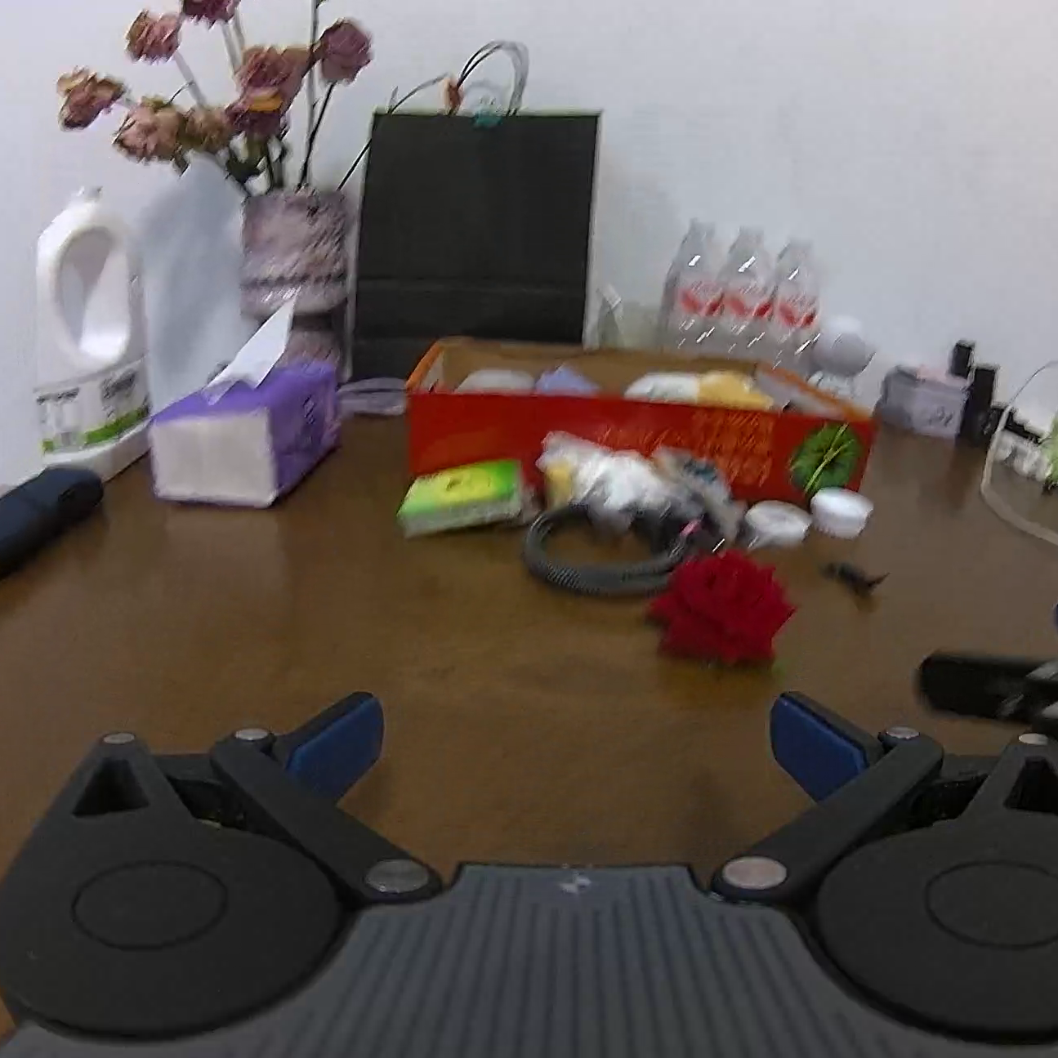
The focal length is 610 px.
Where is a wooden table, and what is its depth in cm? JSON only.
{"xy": [335, 638], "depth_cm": 24.5}
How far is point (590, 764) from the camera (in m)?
0.20
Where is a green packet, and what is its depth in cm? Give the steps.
Location: (463, 494)
Endpoints: (400, 506), (526, 488)
Size in the image = sqrt((526 - 400)^2 + (506 - 488)^2) = 127 px
Physical size: about 7.1 cm
Depth = focal length * physical size / size in the image = 610 * 7.1 / 127 = 34.1 cm
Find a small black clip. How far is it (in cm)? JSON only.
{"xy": [854, 576], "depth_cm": 32.0}
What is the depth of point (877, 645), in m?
0.27
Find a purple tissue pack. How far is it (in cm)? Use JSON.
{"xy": [247, 432], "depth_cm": 33.3}
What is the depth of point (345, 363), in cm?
65.4
